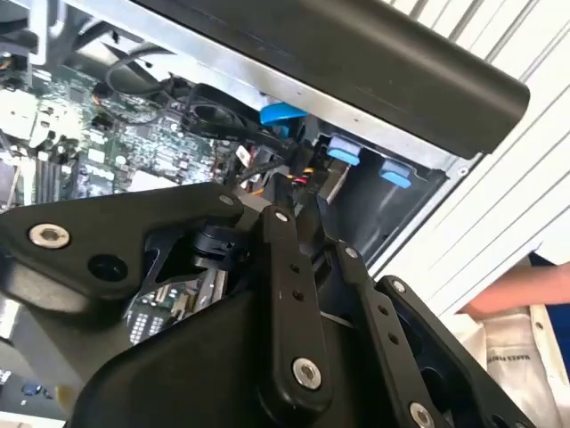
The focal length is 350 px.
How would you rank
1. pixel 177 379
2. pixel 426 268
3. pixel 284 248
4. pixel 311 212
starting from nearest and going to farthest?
pixel 177 379
pixel 284 248
pixel 311 212
pixel 426 268

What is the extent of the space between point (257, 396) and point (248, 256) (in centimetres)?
5.2

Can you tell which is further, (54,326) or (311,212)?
(311,212)

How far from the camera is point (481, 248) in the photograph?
43.0 centimetres

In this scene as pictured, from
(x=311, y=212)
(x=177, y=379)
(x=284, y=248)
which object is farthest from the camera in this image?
(x=311, y=212)

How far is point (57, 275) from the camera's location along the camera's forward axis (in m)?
0.061

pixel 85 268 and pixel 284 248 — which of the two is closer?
pixel 85 268

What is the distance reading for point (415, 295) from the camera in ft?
0.370

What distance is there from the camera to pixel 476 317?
0.618 metres

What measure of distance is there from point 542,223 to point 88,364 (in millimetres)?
496

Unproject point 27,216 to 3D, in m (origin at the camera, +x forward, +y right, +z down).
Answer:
(0.068, -0.050, 0.000)

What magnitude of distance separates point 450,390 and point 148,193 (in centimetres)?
9.3

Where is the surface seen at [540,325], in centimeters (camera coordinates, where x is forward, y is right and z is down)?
(60.9, 44.7, 19.4)

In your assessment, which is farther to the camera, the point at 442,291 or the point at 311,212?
the point at 442,291

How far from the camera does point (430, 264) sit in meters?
0.437

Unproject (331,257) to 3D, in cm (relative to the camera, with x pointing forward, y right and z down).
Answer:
(11.7, 1.6, 1.4)

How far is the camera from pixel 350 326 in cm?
9.1

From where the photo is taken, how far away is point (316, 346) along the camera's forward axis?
0.070 m

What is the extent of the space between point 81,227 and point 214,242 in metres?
0.040

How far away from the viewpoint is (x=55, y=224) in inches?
2.74

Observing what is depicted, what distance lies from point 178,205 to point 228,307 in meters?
0.033

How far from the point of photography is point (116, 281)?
0.069m
